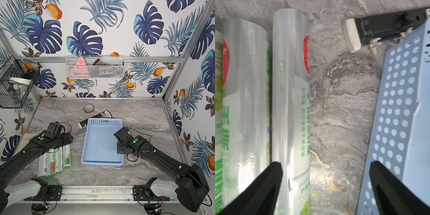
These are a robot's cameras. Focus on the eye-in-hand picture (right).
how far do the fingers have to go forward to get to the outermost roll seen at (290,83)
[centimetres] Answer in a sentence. Only counting the approach direction, the outermost roll seen at (290,83) is forward of the fingertip plane by 7.5 cm.
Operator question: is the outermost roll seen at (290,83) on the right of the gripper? Nope.
